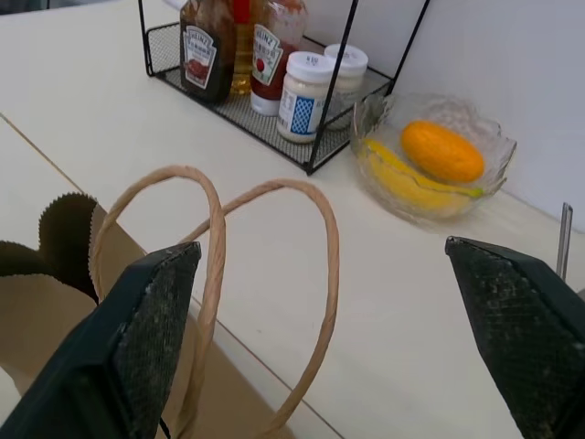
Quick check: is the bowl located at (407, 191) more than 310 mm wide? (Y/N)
N.
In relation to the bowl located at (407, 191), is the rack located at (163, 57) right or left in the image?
Left.
